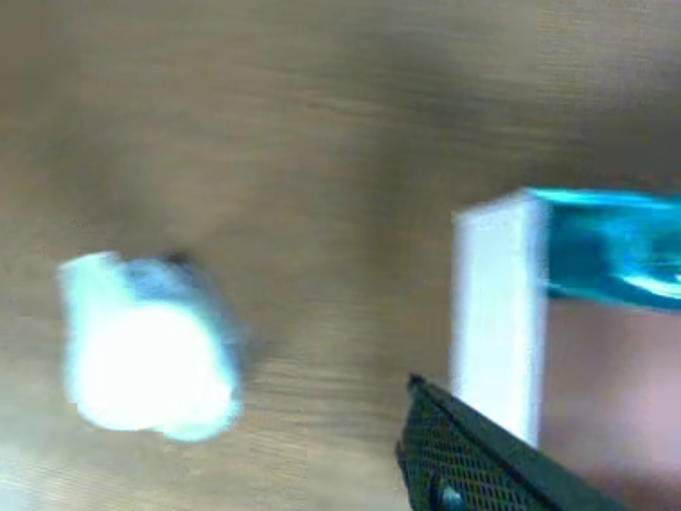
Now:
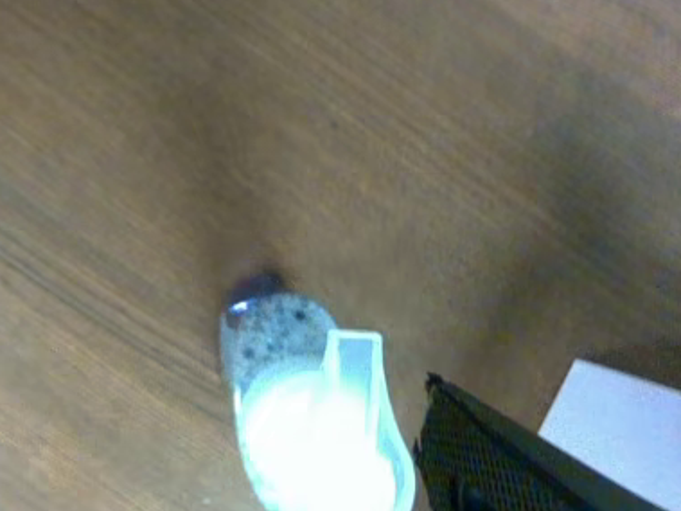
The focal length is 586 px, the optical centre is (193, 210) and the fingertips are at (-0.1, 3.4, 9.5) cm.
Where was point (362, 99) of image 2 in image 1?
[191, 87]
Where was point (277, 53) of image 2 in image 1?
[109, 83]
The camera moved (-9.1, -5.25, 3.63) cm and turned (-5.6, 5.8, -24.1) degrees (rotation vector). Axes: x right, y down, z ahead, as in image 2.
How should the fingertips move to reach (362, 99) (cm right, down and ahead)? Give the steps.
Same point in image 1: (191, 87)
Lens distortion: small
Corrected for the turn = (191, 87) rotated by (5.6, -5.8, 24.1) degrees = (196, 25)
Parallax in x = 196 − 362 = -166 px
Pixels from centre = 196 − 193 = 3 px
Depth = (focal length × move right − pixels from centre × move ahead) ÷ parallax = (586 × (-9.1) − 3 × 3.63) ÷ (-166) = (-5332.6 − 10.89) ÷ (-166) = -5343.49 ÷ (-166) = 32.2 cm
Right of the camera = (x − centre x) × depth ÷ focal length = (362 − 193) × 32.2 ÷ 586 = 9.3 cm
Down from the camera = (y − centre y) × depth ÷ focal length = (99 − 210) × 32.2 ÷ 586 = -6.1 cm
Offset = (right, down, depth) − fingertips = (9.3, -6.1, 32.2) − (-0.1, 3.4, 9.5) = (9.4, -9.5, 22.7) cm
Is that point where the fingertips would close? no
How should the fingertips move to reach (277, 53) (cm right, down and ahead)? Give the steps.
Same point in image 1: (109, 83)
Lens distortion: small
Corrected for the turn = (109, 83) rotated by (5.6, -5.8, 24.1) degrees = (120, -16)
Parallax in x = 120 − 277 = -157 px
Pixels from centre = 120 − 193 = -73 px
Depth = (focal length × move right − pixels from centre × move ahead) ÷ parallax = (586 × (-9.1) − (-73) × 3.63) ÷ (-157) = (-5332.6 − (-264.99)) ÷ (-157) = -5067.61 ÷ (-157) = 32.3 cm
Right of the camera = (x − centre x) × depth ÷ focal length = (277 − 193) × 32.3 ÷ 586 = 4.6 cm
Down from the camera = (y − centre y) × depth ÷ focal length = (53 − 210) × 32.3 ÷ 586 = -8.7 cm
Offset = (right, down, depth) − fingertips = (4.6, -8.7, 32.3) − (-0.1, 3.4, 9.5) = (4.7, -12.1, 22.8) cm
Is that point where the fingertips would close? no
